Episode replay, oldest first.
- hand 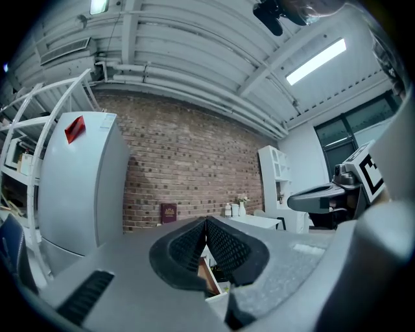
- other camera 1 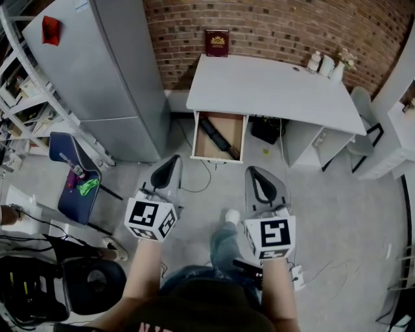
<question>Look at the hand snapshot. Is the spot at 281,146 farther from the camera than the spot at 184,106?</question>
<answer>yes</answer>
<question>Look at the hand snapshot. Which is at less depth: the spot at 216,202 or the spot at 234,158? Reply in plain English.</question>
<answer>Looking at the spot at 216,202 and the spot at 234,158, what sits nearer the lens is the spot at 216,202.</answer>
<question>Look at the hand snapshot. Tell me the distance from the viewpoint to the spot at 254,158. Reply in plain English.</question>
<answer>From where the picture was taken, the spot at 254,158 is about 184 cm away.</answer>
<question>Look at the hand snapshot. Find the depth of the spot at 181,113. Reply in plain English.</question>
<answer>The spot at 181,113 sits 136 cm from the camera.</answer>
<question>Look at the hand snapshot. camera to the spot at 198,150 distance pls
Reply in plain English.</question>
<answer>The z-distance from the camera to the spot at 198,150 is 134 cm.</answer>
